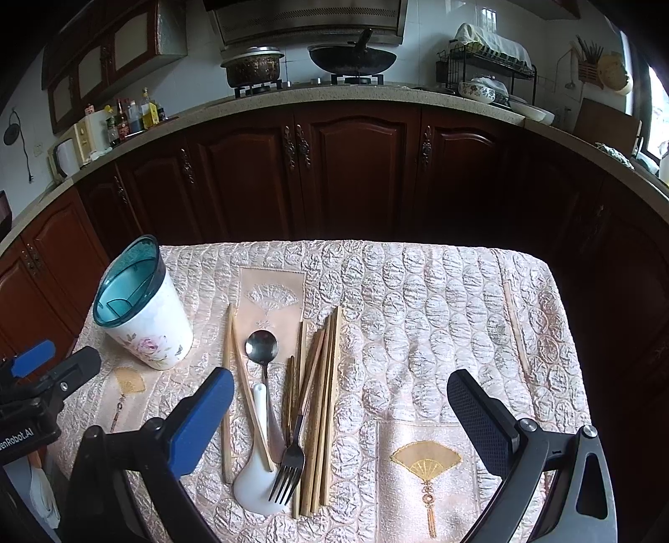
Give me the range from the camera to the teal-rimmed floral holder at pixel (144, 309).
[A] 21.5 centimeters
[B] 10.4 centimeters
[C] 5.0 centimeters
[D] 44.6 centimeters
[A]
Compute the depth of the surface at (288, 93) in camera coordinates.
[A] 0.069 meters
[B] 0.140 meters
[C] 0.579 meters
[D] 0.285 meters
[C]
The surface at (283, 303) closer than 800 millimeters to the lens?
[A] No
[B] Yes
[B]
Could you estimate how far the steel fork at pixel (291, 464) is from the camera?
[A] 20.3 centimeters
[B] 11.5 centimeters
[A]
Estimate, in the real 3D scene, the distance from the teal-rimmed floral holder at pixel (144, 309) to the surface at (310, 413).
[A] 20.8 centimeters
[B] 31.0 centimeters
[A]
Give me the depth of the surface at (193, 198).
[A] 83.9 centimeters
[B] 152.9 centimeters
[A]
